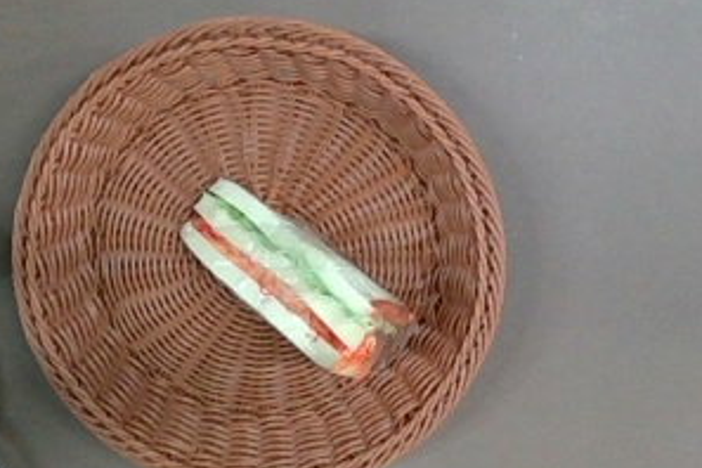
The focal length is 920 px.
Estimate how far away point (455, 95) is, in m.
0.585
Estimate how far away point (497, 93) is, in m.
0.585
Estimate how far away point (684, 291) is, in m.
0.615
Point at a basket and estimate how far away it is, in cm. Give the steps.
Location: (124, 284)
Endpoints: (13, 257), (504, 257)
Apparent size = 504 - 13 = 491 px
Actual size ≈ 29.0 cm
Distance = focal length * actual size / apparent size = 920 * 29.0 / 491 = 54.3 cm
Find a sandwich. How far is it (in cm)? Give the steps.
Location: (294, 280)
Endpoints: (263, 316), (322, 242)
Apparent size = sqrt((322 - 263)^2 + (316 - 242)^2) = 95 px
Actual size ≈ 5.2 cm
Distance = focal length * actual size / apparent size = 920 * 5.2 / 95 = 50.4 cm
